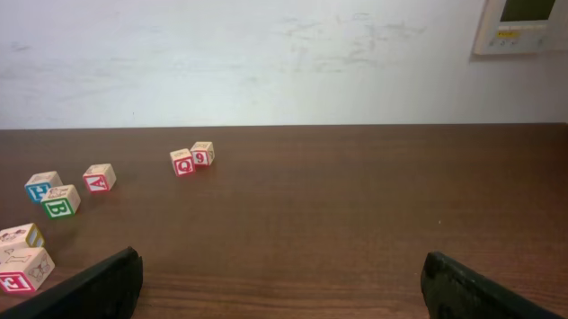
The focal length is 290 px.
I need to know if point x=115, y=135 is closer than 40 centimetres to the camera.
No.
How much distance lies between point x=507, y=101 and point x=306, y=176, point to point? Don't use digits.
Forty-six centimetres.
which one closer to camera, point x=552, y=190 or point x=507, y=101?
Point x=552, y=190.
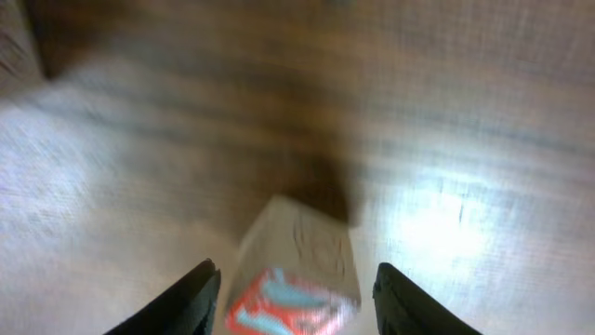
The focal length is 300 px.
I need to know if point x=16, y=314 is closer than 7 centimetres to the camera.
No.
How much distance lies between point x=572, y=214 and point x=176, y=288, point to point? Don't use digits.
Thirteen centimetres.
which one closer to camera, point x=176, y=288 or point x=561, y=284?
Point x=176, y=288.
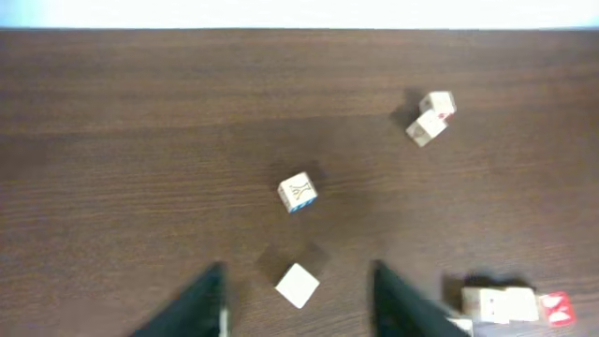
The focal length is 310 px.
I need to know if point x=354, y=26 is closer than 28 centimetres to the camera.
No.
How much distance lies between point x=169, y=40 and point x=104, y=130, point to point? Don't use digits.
Fifteen centimetres.
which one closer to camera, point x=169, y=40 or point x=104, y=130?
Point x=104, y=130.
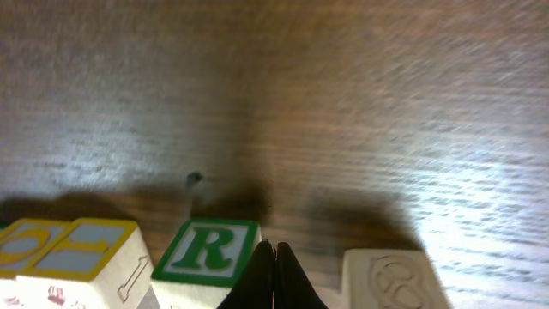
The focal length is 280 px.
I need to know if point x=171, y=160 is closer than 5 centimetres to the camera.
No.
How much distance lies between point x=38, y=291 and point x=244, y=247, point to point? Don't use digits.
Seven centimetres.
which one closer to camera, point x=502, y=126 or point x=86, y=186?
Point x=502, y=126.
